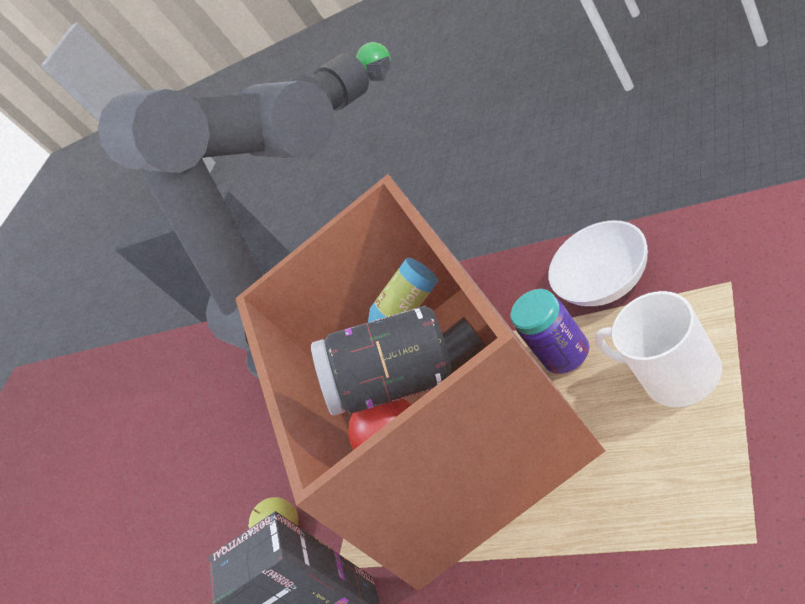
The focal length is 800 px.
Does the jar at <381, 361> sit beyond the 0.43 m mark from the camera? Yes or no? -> Yes
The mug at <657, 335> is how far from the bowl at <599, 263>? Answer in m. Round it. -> 0.17 m
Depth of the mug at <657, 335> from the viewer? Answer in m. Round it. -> 0.89 m
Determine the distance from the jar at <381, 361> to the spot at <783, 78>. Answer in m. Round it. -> 1.77 m
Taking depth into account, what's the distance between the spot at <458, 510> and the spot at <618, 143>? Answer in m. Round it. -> 1.71 m
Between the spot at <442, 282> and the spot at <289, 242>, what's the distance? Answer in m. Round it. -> 1.94 m
